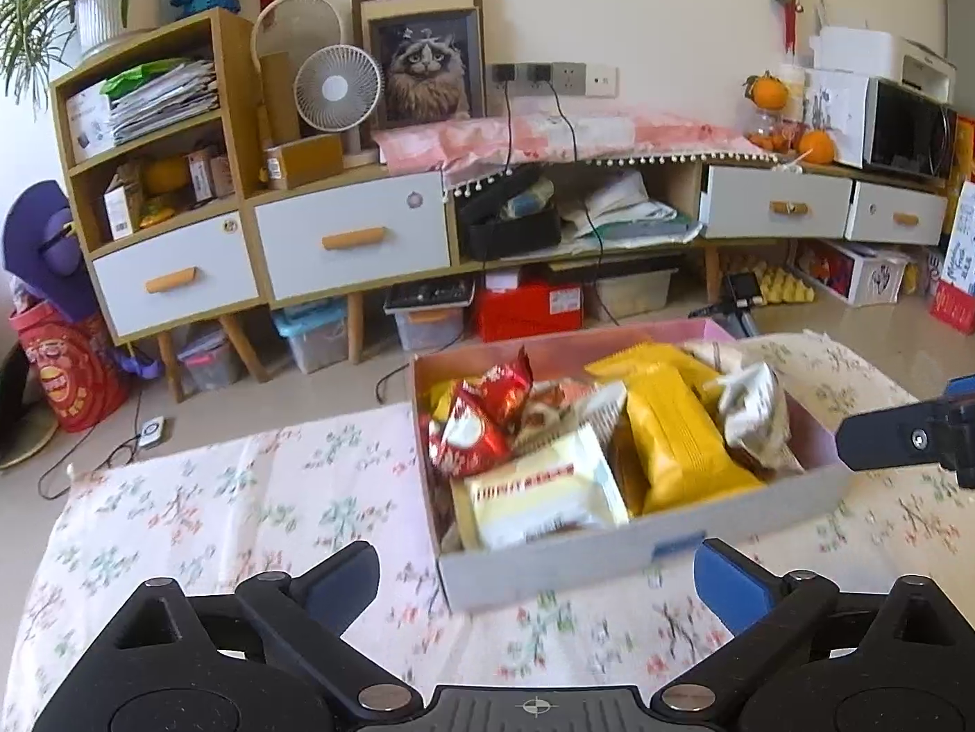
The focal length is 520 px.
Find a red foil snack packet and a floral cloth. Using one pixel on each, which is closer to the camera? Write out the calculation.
Red foil snack packet: at (469, 444), depth ≈ 27.5 cm
Floral cloth: at (211, 517), depth ≈ 31.4 cm
Compare the depths: 27.5 < 31.4
Closer to the camera: red foil snack packet
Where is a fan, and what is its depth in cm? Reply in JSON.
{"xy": [338, 84], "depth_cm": 80.9}
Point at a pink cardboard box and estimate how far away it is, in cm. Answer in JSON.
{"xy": [481, 579], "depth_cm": 24.3}
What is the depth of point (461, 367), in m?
0.391
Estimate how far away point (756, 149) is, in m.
1.007
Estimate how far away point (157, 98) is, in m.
0.600
